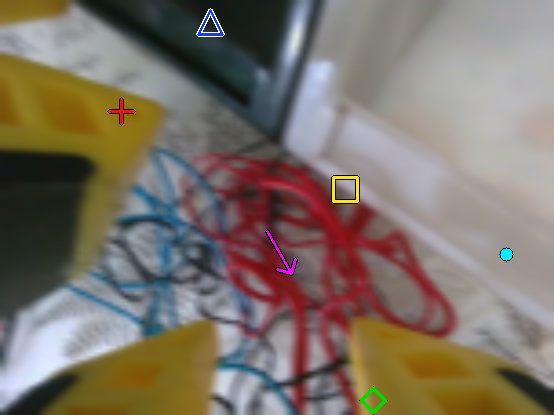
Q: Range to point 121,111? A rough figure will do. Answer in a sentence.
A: The depth is 7 cm.
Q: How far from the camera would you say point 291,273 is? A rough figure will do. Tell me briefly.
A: Roughly 14 cm from the viewpoint.
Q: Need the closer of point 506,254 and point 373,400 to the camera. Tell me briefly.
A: Point 373,400, by the look of it.
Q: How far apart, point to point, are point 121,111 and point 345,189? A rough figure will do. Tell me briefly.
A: 7 cm or so.
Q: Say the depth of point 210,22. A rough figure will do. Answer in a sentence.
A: It's roughly 11 cm from the lens.
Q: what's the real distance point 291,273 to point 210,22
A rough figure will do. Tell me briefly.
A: Close to 10 cm.
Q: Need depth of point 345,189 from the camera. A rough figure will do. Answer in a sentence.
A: I'd say 11 cm.
